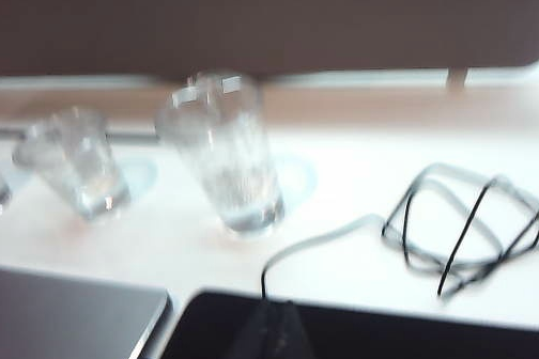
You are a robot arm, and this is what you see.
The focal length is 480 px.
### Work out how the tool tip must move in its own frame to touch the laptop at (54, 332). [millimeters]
left 228 millimetres, down 284 millimetres, forward 200 millimetres

